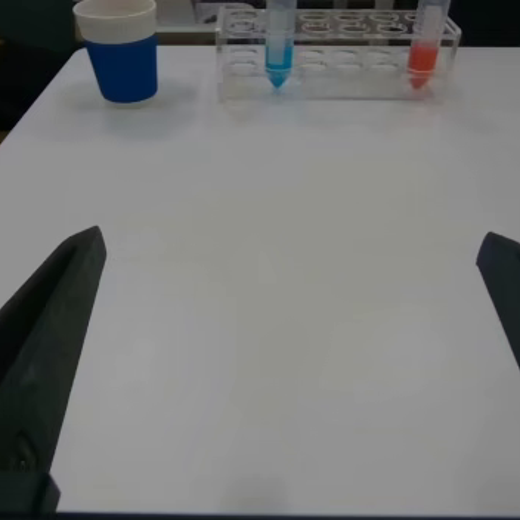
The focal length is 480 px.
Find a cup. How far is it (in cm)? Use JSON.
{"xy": [129, 49], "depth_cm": 45.0}
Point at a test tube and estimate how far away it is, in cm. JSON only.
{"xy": [279, 28], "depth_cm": 45.7}
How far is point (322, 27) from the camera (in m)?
0.505
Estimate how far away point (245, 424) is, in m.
0.241
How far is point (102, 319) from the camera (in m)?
0.290
